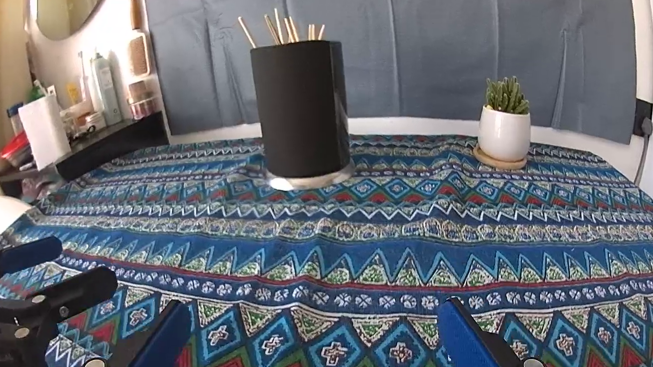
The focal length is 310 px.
the black cylindrical utensil holder at column 300, row 94 width (real) (inches)	4
measured depth of the small potted succulent at column 504, row 130 (inches)	13
the black cylindrical utensil holder at column 300, row 94–the small potted succulent at column 504, row 130 distance (inches)	10
